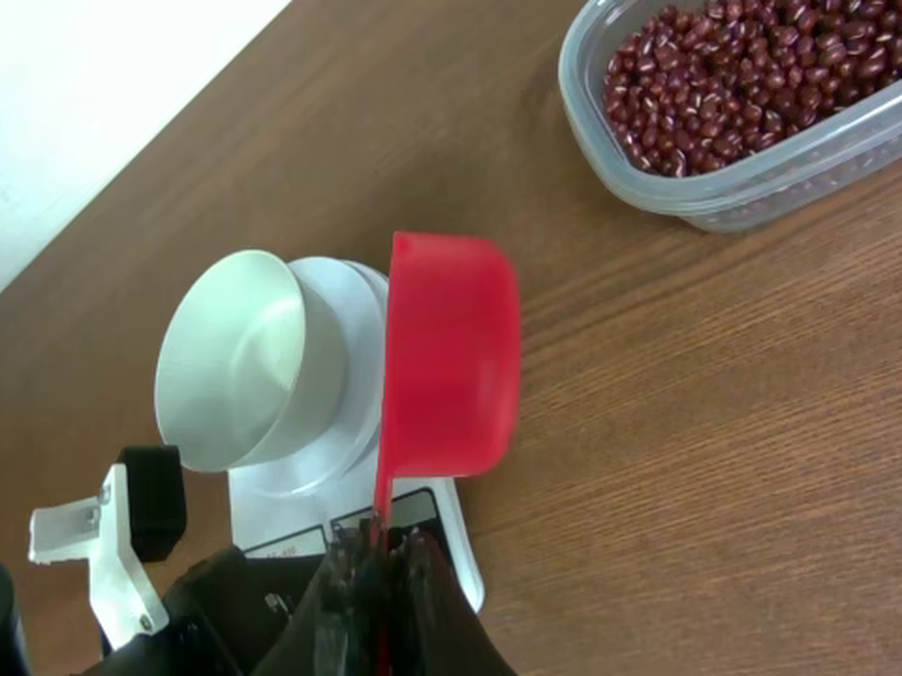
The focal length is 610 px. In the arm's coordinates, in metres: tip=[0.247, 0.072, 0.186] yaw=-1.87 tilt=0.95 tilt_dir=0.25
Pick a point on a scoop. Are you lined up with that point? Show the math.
Scoop: at (451, 346)
Where the gripper would land if lowered vertically: (688, 555)
Offset right in the image ≈ 0.012 m (measured parallel to the ground, though from here the point appears left of the landing spot)
Offset up in the image ≈ 0.033 m
Image right, in the arm's axes = (cos(yaw), sin(yaw)) = (cos(-1.87), sin(-1.87)) = (-0.295, -0.956)
Image up, in the arm's axes = (-sin(yaw), cos(yaw)) = (0.956, -0.295)
Move = offset right · image right + offset up · image up = 0.012 · (-0.295, -0.956) + 0.033 · (0.956, -0.295) = (0.028, -0.021) m
Goal = tip + move = (0.247, 0.072) + (0.028, -0.021) = (0.275, 0.051) m
Length of the move = √(0.028² + (-0.021)²) = 0.035 m
Lined up (within 0.02 m)? 0.035 ≥ 0.02, so no
